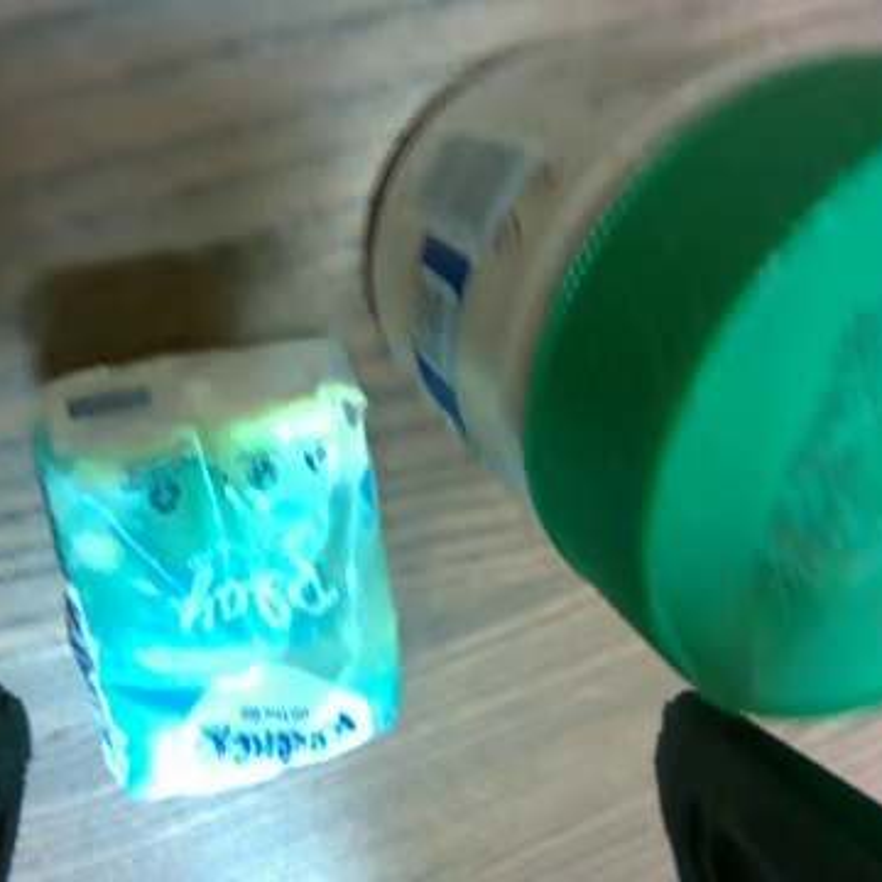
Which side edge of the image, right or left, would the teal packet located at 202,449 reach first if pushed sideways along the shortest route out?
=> left
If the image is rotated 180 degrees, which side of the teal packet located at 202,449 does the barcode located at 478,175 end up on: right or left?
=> left
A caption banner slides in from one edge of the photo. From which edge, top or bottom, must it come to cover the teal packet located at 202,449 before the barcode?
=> bottom
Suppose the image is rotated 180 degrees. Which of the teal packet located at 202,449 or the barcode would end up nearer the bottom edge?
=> the barcode
